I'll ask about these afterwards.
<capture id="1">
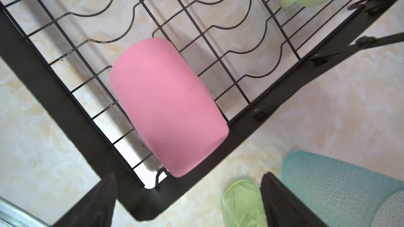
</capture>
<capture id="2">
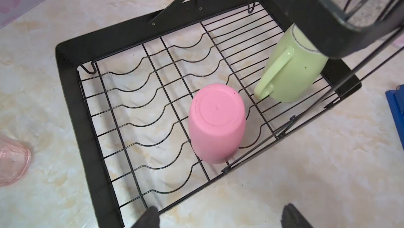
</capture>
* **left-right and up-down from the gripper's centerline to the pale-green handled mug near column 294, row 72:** 108mm right, 24mm up.
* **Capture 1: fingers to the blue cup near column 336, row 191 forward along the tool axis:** 39mm.
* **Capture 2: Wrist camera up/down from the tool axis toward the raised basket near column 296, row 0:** Up.
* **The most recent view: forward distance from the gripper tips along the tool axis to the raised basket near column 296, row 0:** 42mm.
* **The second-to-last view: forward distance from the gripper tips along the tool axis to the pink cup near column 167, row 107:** 49mm.
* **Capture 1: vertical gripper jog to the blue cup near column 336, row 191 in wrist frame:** 69mm down.
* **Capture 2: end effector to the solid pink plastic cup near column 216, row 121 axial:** 99mm.
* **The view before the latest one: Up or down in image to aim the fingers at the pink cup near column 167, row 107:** Up.
